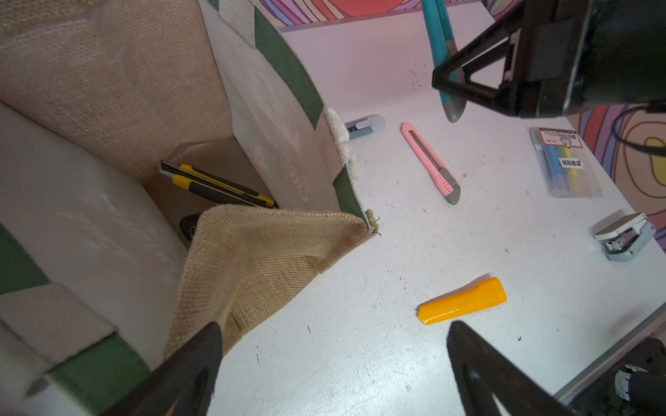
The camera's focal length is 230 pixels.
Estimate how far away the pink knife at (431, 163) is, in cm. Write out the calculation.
True span ≈ 15.8 cm
Opposite edges: (403, 123), (458, 200)
Span in pixels = √((458 - 403)² + (200 - 123)²) = 95 px
Depth = focal length × true span / span in pixels = 230 × 15.8 / 95 = 38.3 cm
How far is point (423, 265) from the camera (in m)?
0.36
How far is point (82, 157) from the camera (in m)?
0.21
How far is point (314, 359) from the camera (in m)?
0.30
